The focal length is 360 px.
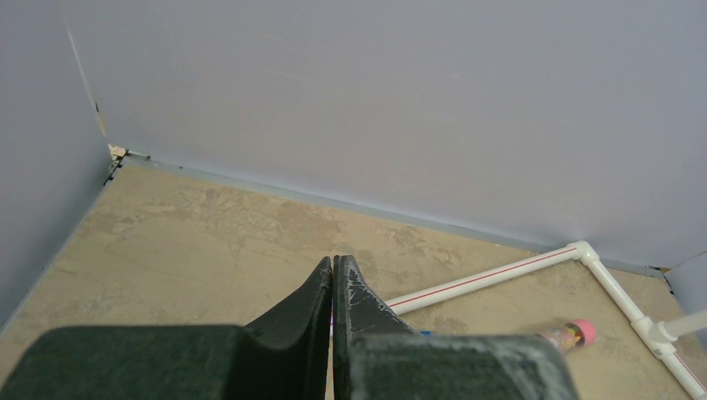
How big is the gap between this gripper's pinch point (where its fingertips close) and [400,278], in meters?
0.46

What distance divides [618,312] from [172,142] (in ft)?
2.82

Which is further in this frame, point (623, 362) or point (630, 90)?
point (623, 362)

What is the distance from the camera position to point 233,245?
54.6 centimetres

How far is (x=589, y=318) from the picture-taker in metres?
0.65

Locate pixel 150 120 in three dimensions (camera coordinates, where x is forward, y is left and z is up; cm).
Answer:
(55.2, 32.4, 13.0)

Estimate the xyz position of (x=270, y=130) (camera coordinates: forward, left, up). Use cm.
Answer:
(55.1, 13.6, 11.3)

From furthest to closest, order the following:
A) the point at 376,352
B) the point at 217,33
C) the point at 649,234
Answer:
the point at 649,234 → the point at 217,33 → the point at 376,352

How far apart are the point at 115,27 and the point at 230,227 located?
0.30 meters

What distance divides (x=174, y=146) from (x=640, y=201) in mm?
808

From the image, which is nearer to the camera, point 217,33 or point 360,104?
point 217,33

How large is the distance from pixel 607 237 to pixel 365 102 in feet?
1.88

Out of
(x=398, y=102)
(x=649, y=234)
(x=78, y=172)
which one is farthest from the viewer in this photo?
(x=649, y=234)

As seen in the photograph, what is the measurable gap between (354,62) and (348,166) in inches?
7.34

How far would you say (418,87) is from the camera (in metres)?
0.48

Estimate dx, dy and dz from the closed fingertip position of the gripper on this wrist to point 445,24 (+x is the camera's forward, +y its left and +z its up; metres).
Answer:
(0.263, -0.108, 0.232)

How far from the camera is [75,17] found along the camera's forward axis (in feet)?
1.43

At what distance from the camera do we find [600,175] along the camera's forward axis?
0.58 m

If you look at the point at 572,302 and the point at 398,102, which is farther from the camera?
the point at 572,302

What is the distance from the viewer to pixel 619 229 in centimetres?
69.0

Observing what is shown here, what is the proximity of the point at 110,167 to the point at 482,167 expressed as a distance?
61.1cm

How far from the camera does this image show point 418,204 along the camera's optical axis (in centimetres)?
66.4

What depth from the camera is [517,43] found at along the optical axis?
1.388 ft

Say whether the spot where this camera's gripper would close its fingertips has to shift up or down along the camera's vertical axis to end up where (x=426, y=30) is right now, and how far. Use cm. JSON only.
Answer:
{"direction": "up", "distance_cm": 22.8}

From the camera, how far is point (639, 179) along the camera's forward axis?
58.3 centimetres

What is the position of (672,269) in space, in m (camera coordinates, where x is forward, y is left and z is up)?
(0.796, -0.705, -0.148)

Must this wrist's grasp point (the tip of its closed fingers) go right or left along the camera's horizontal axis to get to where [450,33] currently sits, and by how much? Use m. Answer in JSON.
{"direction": "right", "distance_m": 0.116}
